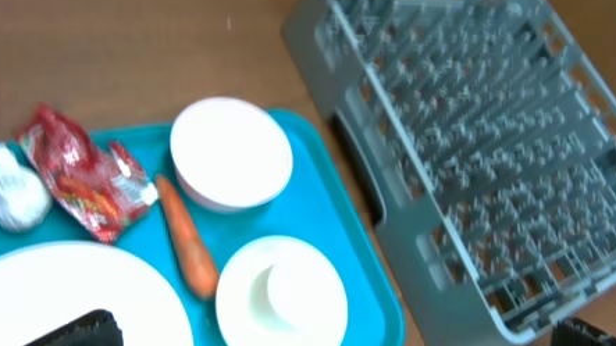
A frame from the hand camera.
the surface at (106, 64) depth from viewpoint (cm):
49.5
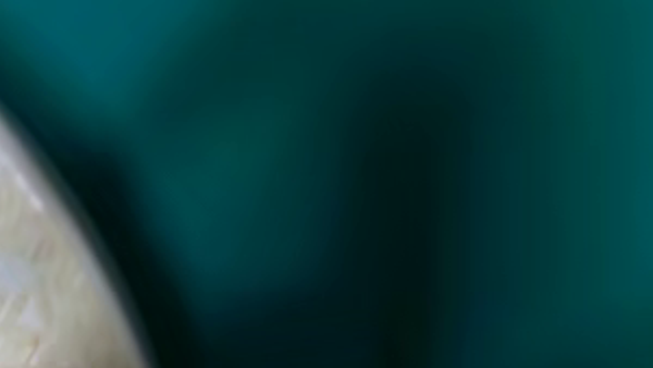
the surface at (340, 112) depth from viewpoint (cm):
9.5
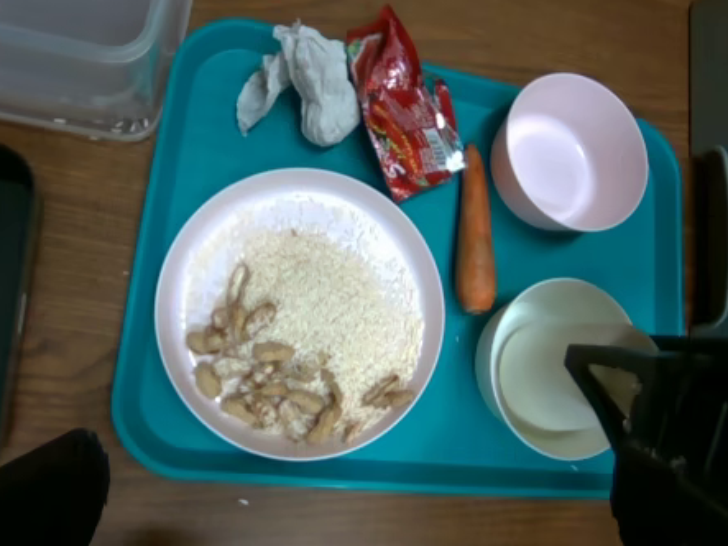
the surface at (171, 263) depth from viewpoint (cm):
32.4
